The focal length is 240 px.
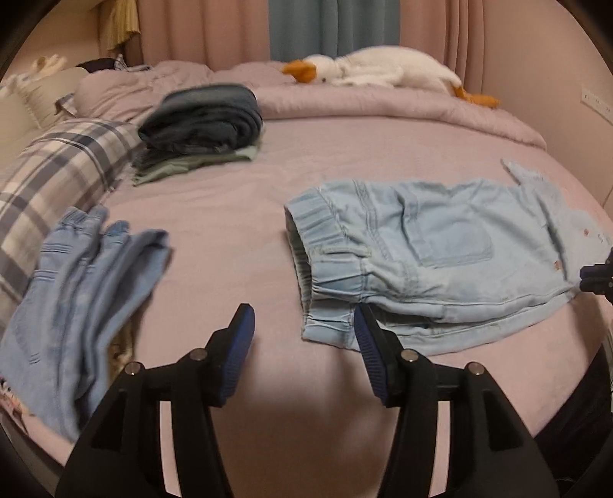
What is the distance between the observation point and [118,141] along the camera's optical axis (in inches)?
12.75

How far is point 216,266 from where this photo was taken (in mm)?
200

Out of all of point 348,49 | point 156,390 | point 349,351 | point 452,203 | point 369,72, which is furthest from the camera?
point 348,49

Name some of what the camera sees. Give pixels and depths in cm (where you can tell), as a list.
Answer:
- plush goose (383, 69): 58.2 cm
- plaid pillow (58, 165)

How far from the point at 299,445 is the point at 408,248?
0.16 metres

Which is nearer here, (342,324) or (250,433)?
(250,433)

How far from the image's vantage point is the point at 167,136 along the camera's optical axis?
0.28 metres

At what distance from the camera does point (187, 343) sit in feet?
0.48

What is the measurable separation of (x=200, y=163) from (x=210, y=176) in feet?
0.15

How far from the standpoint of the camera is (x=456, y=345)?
13.4 centimetres

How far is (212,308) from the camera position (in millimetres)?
169

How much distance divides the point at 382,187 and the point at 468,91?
1.75m

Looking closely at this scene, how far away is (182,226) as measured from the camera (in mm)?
241

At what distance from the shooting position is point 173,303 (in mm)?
172

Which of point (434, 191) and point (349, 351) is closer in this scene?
point (349, 351)

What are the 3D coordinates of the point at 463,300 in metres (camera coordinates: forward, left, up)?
(0.138, -0.113, -0.036)

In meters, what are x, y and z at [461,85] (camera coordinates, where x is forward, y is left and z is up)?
(0.578, -0.586, 0.624)

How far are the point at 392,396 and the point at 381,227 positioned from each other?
0.14 m
